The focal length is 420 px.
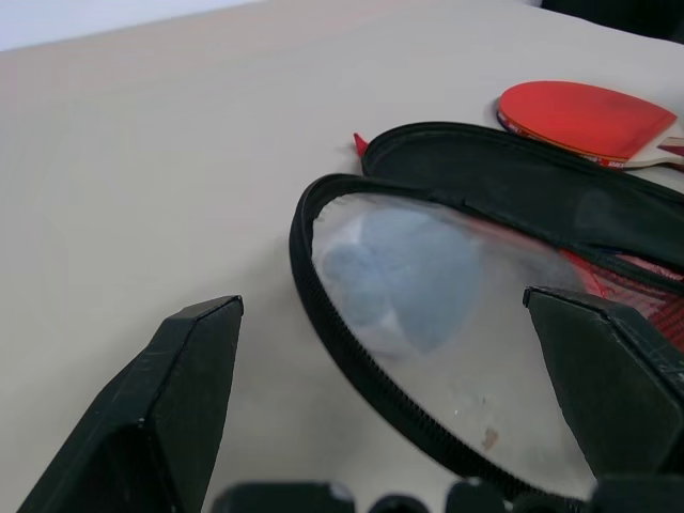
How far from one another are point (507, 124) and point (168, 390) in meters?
0.371

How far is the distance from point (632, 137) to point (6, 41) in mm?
611

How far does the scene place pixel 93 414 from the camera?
5.9cm

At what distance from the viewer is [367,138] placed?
32.8 cm

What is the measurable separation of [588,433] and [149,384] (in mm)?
76

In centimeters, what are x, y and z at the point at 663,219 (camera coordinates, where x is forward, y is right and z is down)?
(27.7, 21.4, -2.6)

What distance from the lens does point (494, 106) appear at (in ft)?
1.284

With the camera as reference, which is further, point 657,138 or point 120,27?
point 120,27

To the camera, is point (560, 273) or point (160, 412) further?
point (560, 273)

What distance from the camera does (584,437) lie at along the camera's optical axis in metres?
0.078

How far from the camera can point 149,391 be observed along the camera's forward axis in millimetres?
61

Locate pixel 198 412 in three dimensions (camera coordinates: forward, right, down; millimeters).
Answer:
(72, -25, 27)

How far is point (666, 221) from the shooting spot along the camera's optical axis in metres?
0.275

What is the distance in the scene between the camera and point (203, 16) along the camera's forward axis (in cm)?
51.9

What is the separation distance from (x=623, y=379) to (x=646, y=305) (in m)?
0.133

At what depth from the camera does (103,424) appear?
0.057 m

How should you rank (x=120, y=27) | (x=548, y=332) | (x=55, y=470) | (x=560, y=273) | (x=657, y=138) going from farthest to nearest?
(x=120, y=27)
(x=657, y=138)
(x=560, y=273)
(x=548, y=332)
(x=55, y=470)

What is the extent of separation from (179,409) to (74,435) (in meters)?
0.014

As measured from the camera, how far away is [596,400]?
75 millimetres

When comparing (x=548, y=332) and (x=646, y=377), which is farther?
(x=548, y=332)

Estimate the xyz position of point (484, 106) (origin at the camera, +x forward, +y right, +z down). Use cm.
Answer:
(39.0, 13.2, -14.2)

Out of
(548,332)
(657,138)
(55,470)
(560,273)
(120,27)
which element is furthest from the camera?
(120,27)

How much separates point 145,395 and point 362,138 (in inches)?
11.55
